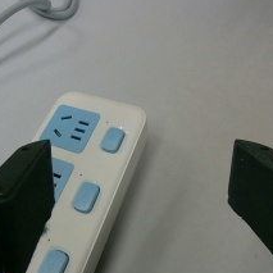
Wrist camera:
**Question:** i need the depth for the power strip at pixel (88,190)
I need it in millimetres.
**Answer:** It's about 169 mm away.

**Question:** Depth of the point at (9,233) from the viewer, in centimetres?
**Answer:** About 6.6 cm from the camera.

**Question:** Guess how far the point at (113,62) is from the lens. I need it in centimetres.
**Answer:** About 27.0 cm.

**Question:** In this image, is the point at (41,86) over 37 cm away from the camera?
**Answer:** No

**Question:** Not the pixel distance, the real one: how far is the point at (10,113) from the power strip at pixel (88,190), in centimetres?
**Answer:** About 12.4 cm.

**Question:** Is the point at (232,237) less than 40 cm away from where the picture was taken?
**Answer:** Yes

